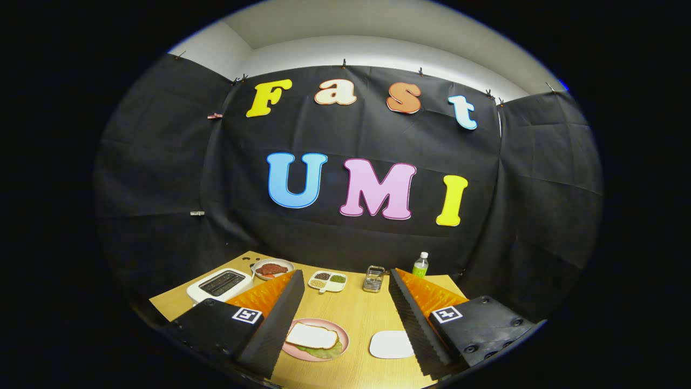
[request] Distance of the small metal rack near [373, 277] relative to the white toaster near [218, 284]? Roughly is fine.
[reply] 23 inches
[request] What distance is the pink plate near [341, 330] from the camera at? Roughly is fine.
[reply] 14 inches
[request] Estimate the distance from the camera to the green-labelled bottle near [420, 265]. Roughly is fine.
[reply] 25 inches
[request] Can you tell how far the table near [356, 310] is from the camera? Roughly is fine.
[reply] 20 inches
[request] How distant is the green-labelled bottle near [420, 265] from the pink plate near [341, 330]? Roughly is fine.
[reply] 17 inches
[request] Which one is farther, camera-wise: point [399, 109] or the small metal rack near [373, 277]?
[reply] Point [399, 109]
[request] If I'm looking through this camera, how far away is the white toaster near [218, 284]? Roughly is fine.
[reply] 13 inches
